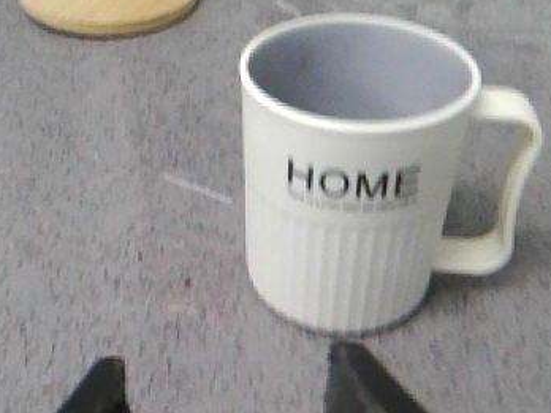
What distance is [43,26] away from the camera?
1.672 feet

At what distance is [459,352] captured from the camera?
0.304 meters

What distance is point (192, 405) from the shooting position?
0.276m

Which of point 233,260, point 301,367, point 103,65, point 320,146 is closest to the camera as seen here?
point 320,146

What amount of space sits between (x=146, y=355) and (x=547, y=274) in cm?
17.2

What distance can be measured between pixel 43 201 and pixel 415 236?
179 mm

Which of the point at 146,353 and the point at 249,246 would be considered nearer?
the point at 146,353

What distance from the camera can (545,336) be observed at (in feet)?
1.025

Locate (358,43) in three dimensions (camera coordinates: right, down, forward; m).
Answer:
(0.033, -0.065, 0.311)

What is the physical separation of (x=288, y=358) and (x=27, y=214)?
14.4 cm

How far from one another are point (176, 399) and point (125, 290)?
0.196ft

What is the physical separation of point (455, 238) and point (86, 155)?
18.5 centimetres

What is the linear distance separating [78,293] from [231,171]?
0.108 meters

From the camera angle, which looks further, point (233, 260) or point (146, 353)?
point (233, 260)

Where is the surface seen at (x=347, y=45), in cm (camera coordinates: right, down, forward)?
(2.8, -6.4, 31.2)

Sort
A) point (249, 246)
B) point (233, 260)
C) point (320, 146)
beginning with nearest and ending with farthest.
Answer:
1. point (320, 146)
2. point (249, 246)
3. point (233, 260)

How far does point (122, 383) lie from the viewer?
0.101 metres

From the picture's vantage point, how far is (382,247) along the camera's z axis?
0.280m

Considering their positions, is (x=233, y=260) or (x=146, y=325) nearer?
(x=146, y=325)

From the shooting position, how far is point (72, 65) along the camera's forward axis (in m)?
0.468

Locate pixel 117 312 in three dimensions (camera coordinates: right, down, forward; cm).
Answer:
(-6.3, 4.3, 30.9)

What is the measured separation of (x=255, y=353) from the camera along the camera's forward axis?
11.70 inches

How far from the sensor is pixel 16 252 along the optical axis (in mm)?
334
